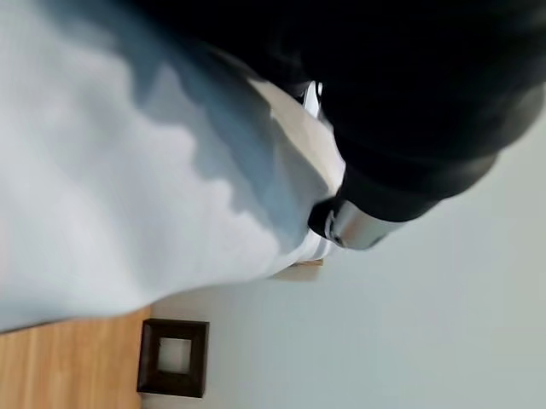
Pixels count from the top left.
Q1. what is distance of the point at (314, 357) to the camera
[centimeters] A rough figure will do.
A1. About 64 centimeters.

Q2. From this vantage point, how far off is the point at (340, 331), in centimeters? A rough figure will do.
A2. About 64 centimeters.

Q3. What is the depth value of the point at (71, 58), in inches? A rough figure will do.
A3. About 3 inches.

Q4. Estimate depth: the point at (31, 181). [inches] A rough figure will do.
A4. About 3 inches.

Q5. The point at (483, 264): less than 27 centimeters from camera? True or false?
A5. False.

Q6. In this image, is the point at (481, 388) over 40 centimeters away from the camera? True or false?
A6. True.

